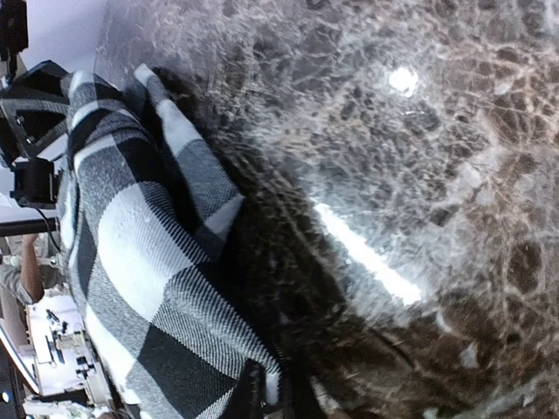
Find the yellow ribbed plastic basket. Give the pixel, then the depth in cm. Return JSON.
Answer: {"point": null, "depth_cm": null}
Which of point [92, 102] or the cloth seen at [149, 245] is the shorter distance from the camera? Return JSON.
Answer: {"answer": "cloth seen at [149, 245]"}
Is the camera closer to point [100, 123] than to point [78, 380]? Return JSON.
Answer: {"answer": true}
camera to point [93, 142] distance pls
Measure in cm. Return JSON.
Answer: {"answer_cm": 12.0}
